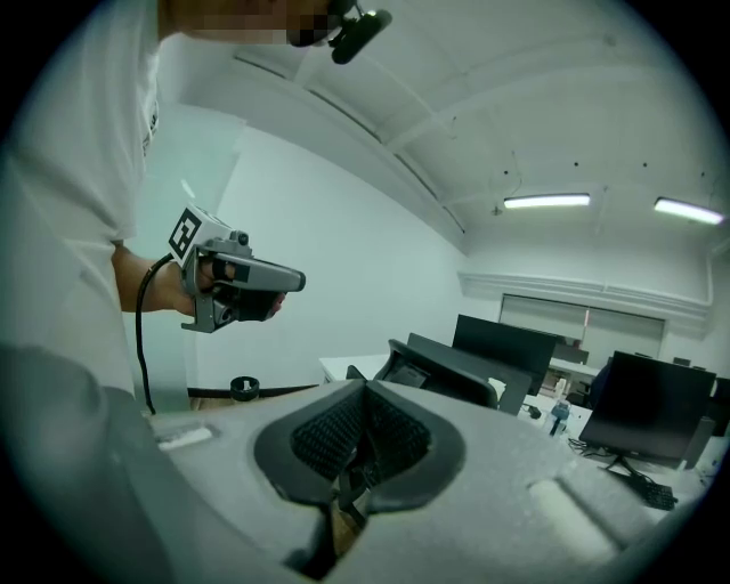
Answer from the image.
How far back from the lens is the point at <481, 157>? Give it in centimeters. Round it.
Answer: 210
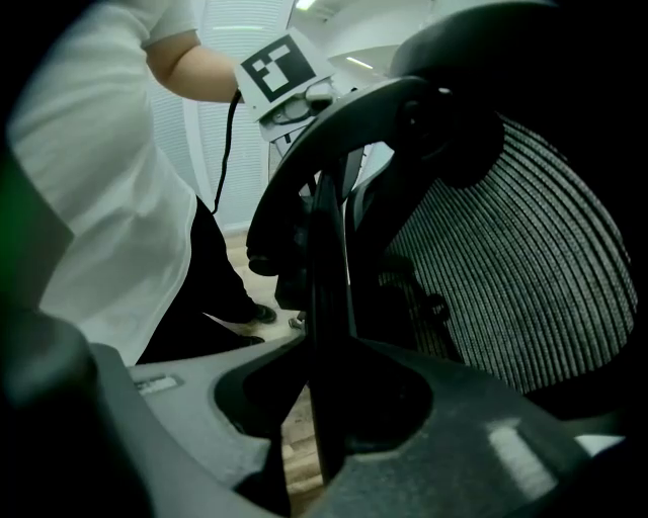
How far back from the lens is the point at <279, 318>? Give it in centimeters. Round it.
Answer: 117
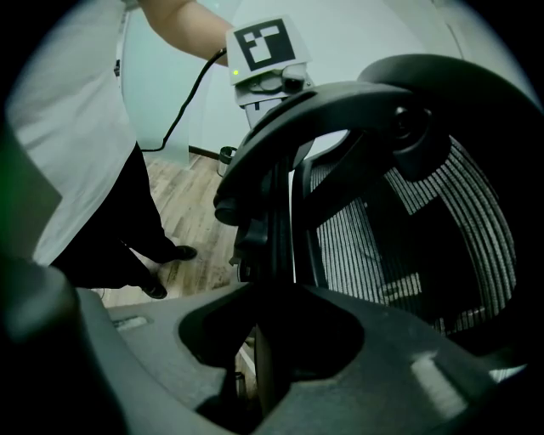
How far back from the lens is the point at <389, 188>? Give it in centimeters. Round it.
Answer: 67
